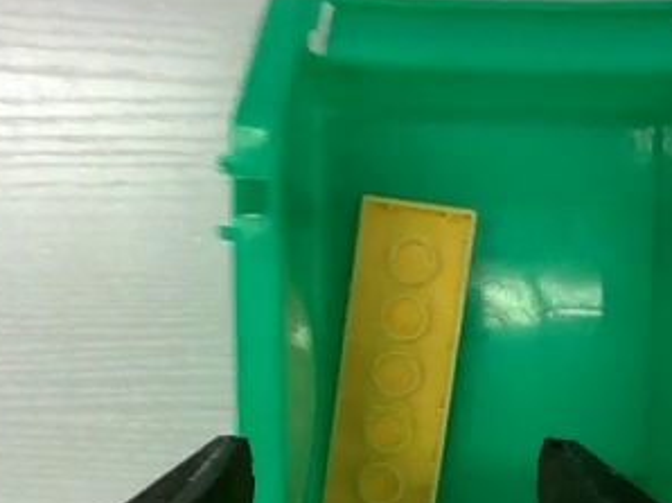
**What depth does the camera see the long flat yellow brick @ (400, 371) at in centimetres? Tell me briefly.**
The long flat yellow brick @ (400, 371) sits 24.2 centimetres from the camera.

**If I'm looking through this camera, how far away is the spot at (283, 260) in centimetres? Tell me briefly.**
The camera is separated from the spot at (283, 260) by 18.7 centimetres.

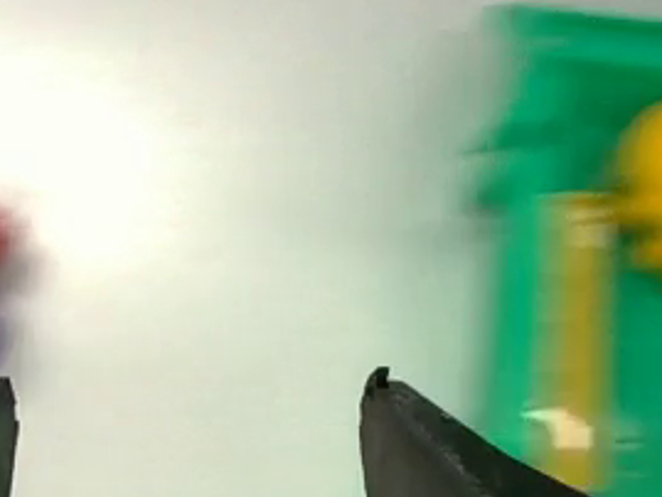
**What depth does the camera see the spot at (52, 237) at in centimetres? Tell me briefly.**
The spot at (52, 237) sits 32.8 centimetres from the camera.

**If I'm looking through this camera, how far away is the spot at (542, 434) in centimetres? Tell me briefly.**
The camera is separated from the spot at (542, 434) by 26.2 centimetres.

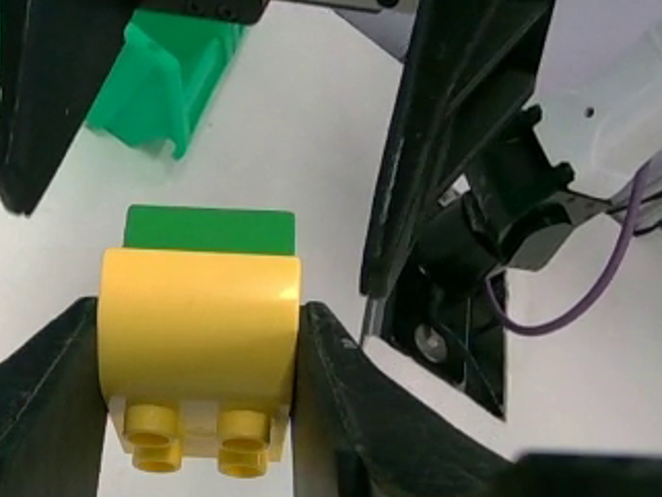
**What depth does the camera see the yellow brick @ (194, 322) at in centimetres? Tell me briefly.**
The yellow brick @ (194, 322) sits 12.2 centimetres from the camera.

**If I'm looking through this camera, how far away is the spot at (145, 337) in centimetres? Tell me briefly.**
The camera is separated from the spot at (145, 337) by 12.2 centimetres.

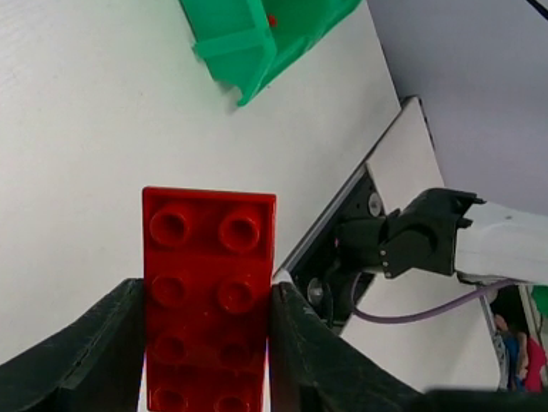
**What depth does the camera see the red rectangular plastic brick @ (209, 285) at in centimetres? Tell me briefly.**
The red rectangular plastic brick @ (209, 285) sits 12.9 centimetres from the camera.

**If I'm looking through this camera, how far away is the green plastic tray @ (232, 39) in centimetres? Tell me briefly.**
The camera is separated from the green plastic tray @ (232, 39) by 45.1 centimetres.

